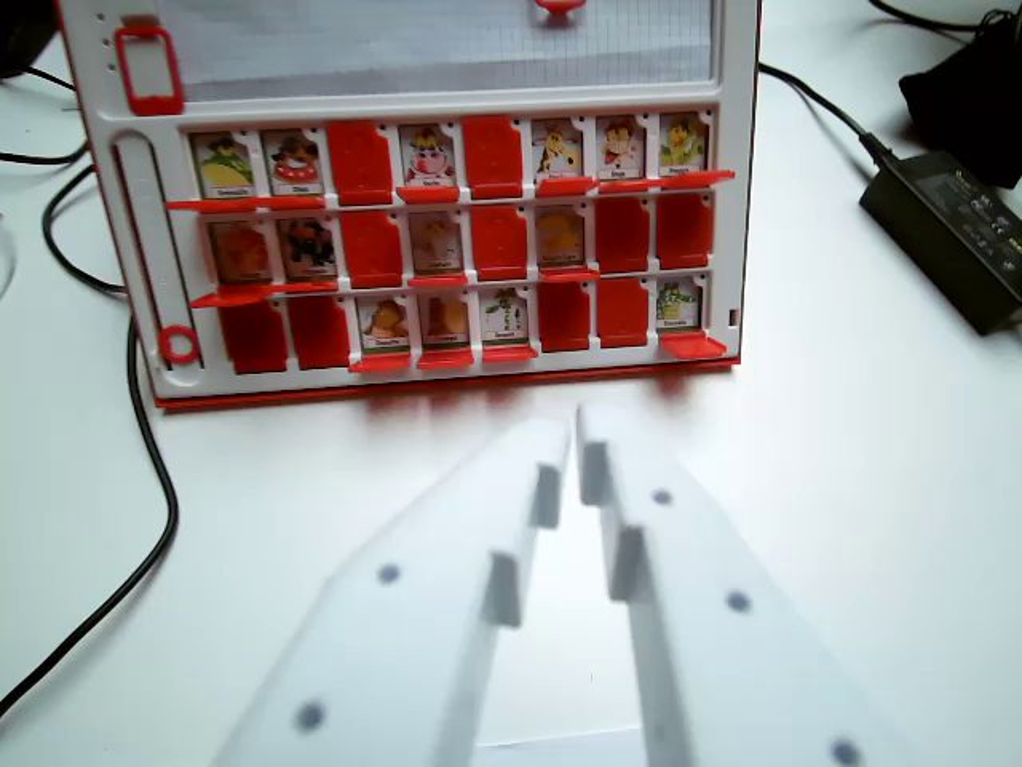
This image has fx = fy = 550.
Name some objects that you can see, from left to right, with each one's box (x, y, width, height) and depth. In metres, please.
black cable: [759, 62, 138, 104], 0.378 m
black power adapter: [861, 137, 161, 197], 0.326 m
black fabric object: [899, 18, 123, 171], 0.373 m

